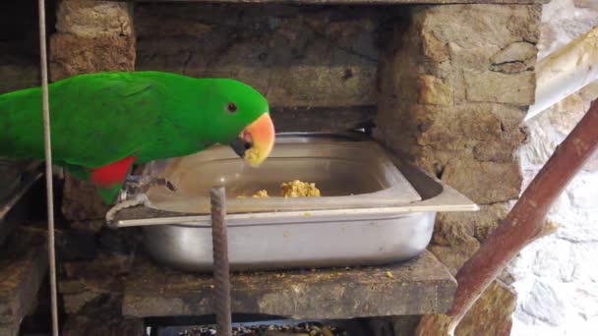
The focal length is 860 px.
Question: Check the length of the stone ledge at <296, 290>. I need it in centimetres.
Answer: 26.8

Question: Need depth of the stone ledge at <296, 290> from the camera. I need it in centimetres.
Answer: 69.3

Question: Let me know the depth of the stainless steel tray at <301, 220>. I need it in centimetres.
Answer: 68.4

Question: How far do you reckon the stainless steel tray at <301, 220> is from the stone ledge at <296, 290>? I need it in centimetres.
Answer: 5.7

